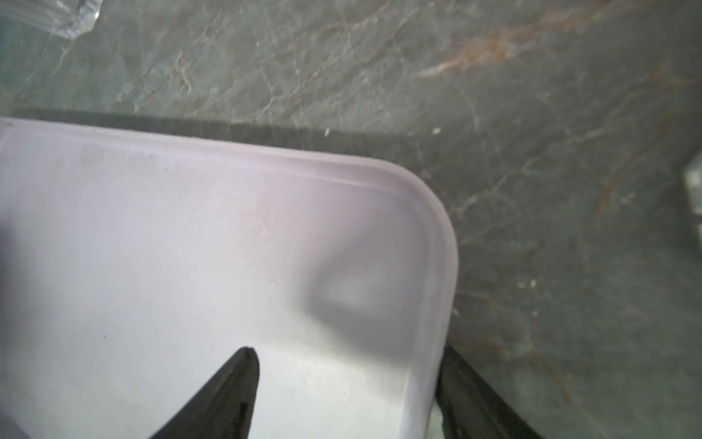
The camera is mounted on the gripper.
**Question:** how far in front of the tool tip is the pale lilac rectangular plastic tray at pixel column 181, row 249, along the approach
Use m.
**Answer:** 0.055

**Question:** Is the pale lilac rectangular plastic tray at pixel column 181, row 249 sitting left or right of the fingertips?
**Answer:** left

